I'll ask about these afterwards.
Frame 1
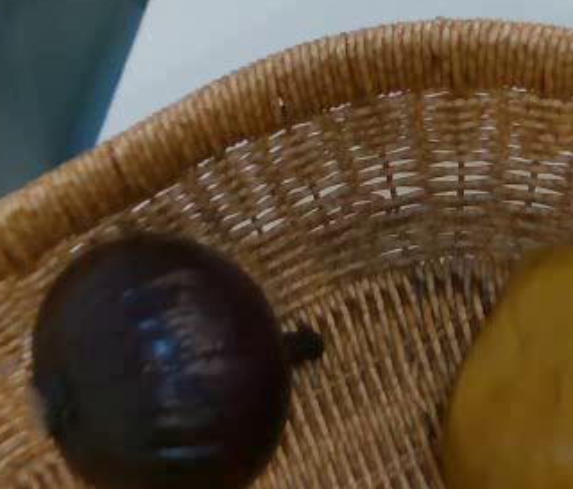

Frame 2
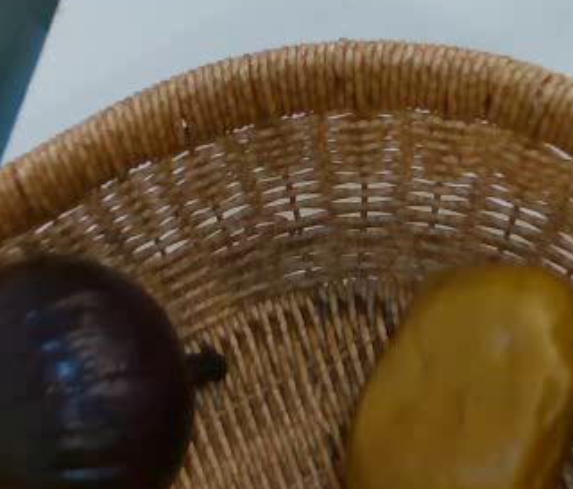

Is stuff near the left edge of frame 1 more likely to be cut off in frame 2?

yes

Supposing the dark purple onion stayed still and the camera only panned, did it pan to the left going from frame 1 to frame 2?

no

